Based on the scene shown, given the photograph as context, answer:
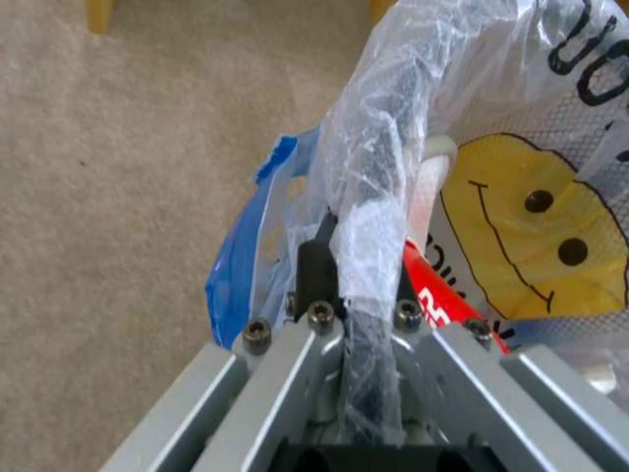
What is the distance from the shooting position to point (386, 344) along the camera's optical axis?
93 mm

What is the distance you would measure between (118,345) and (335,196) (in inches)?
13.38

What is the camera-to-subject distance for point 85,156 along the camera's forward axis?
0.431m

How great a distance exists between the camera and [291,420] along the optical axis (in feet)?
0.254

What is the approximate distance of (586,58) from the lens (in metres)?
0.145

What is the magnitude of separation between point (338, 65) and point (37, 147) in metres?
0.570

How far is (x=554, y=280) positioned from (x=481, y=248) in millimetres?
46

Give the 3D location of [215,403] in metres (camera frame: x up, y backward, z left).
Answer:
(-0.030, -0.076, 0.024)

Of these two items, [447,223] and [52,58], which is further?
[52,58]

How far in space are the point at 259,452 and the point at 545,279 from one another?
220mm

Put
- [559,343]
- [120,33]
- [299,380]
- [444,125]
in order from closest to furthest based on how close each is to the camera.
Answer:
1. [299,380]
2. [444,125]
3. [559,343]
4. [120,33]

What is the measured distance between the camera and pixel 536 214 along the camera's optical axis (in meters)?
0.204

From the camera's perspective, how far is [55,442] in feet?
0.987

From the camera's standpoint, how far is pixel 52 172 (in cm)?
40.6

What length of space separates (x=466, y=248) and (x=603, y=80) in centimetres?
11.2

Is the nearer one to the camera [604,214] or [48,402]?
[604,214]

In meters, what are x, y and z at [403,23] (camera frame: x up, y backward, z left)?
(0.063, -0.127, -0.036)

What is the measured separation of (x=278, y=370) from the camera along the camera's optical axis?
0.078 metres

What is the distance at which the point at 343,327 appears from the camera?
9.8cm

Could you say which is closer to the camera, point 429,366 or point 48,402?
point 429,366

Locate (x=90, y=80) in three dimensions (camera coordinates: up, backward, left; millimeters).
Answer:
(176, -480, 338)

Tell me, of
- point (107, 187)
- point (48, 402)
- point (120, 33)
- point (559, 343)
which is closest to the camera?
point (559, 343)

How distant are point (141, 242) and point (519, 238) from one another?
41.4 centimetres
